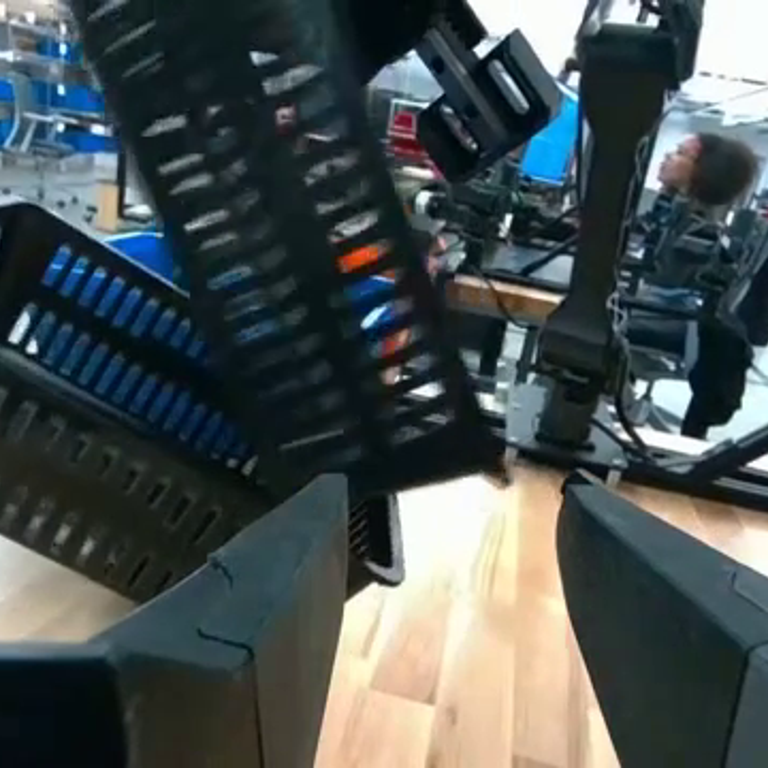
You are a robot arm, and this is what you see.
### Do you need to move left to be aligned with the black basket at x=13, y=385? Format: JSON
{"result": true}

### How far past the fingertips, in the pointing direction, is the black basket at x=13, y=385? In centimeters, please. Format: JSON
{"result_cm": 14.9}

